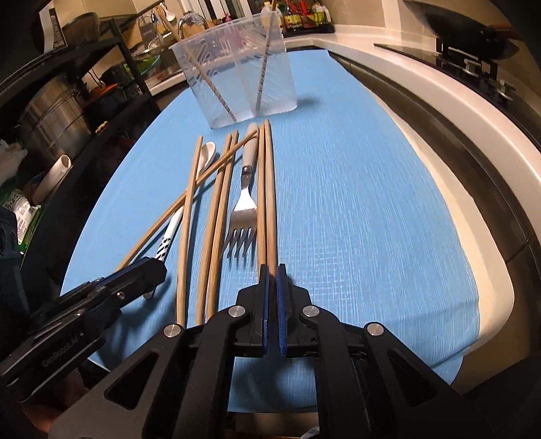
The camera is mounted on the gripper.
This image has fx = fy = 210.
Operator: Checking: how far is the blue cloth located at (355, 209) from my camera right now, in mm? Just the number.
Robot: 148
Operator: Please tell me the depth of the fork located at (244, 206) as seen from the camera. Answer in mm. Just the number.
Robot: 174
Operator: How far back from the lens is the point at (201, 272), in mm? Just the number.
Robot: 143
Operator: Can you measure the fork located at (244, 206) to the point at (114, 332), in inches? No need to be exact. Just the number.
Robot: 7
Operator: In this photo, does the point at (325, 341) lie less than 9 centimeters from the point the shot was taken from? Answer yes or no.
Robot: Yes.
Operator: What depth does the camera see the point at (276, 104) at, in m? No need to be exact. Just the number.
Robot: 0.27
